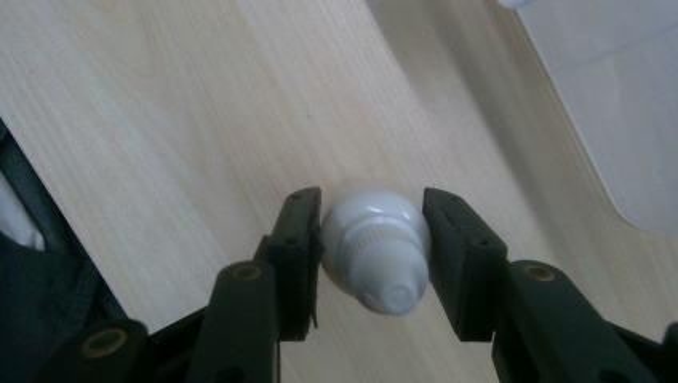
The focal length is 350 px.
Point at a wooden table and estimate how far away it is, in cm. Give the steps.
Location: (160, 120)
Endpoints: (31, 161), (591, 170)
Apparent size = sqrt((591 - 31)**2 + (170 - 161)**2) = 560 px
Real size ~ 24.8 cm
Distance from the camera = focal length * real size / apparent size = 350 * 24.8 / 560 = 15.5 cm
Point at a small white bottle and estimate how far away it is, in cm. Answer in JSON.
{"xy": [376, 246], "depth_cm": 7.8}
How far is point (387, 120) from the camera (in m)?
0.15
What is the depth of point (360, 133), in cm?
15.3
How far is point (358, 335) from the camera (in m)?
0.16
